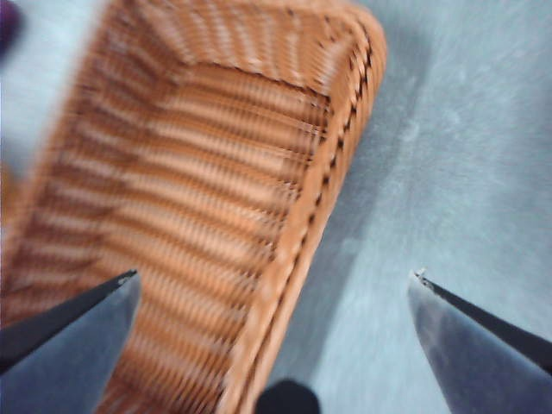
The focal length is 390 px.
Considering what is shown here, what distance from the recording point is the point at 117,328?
4.23 inches

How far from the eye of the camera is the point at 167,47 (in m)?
0.278

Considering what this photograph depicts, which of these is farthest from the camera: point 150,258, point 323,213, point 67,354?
point 150,258

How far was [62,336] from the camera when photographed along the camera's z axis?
85 mm

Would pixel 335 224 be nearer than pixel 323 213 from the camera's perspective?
No

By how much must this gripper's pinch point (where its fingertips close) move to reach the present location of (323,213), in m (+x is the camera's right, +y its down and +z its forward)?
(0.020, -0.022, 0.062)

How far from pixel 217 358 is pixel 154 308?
5.6 centimetres

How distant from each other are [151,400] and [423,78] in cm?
27.5

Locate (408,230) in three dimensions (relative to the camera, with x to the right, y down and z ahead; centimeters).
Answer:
(7.9, 1.6, 24.4)

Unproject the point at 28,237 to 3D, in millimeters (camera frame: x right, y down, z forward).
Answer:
(-160, 20, 245)

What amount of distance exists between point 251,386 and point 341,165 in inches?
4.62

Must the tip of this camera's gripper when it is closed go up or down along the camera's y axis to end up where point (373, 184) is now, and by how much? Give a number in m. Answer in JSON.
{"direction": "up", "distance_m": 0.040}

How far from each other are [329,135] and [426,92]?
0.090 m

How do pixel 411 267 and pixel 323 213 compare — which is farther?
pixel 411 267

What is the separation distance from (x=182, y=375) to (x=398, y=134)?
0.213m

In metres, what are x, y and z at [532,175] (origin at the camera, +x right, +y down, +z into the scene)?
(0.147, -0.018, 0.230)

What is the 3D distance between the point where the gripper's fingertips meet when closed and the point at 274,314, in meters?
0.063

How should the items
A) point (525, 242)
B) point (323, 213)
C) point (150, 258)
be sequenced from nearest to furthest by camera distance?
point (323, 213)
point (525, 242)
point (150, 258)

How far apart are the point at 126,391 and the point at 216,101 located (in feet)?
0.680

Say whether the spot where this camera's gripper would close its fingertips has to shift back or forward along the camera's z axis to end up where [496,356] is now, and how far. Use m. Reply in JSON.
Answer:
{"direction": "back", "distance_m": 0.045}

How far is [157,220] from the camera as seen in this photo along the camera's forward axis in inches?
11.12

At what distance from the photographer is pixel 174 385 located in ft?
0.841

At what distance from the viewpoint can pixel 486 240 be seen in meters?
0.232

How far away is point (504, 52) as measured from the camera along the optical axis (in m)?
0.245

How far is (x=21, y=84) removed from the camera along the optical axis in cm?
34.9

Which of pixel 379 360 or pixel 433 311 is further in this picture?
pixel 379 360

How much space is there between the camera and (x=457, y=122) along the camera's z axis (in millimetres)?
246
